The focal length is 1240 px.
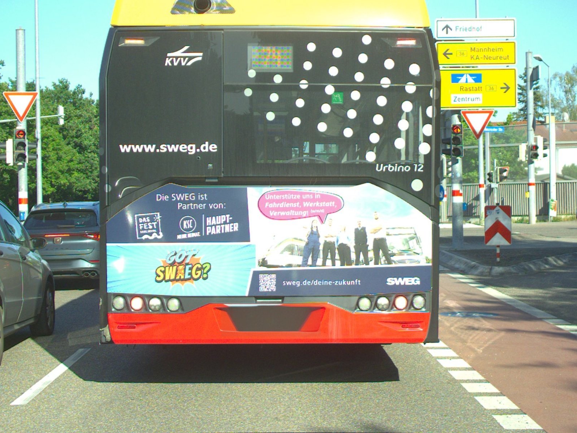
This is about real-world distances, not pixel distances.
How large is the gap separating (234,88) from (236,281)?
1.40 m

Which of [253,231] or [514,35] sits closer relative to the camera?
[253,231]

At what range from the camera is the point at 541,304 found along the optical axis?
56.2 ft

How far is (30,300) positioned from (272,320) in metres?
3.62

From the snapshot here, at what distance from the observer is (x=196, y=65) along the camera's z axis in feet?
29.6

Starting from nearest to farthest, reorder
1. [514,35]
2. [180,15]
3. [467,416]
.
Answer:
[467,416] < [180,15] < [514,35]

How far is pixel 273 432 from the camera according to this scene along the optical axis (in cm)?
799

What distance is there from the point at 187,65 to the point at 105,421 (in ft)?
8.55

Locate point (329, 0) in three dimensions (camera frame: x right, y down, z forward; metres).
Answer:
(0.30, -1.58, 9.10)

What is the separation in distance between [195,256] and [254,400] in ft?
3.82

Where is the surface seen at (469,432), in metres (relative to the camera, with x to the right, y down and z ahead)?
(1.15, 1.36, 7.83)

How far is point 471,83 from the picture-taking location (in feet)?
100

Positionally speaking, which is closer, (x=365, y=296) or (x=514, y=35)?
(x=365, y=296)

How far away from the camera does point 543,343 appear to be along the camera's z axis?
12.7m

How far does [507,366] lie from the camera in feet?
35.8

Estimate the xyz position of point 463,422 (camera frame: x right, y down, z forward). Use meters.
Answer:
(1.18, 1.38, 8.35)

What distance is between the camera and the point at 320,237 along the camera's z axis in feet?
29.7

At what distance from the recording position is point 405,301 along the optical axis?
9.13m

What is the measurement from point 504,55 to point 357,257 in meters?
22.5

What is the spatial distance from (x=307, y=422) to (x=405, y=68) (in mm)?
2680

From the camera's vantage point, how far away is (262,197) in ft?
29.7

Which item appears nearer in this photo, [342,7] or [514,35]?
[342,7]

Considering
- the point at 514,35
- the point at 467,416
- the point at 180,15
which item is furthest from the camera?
the point at 514,35
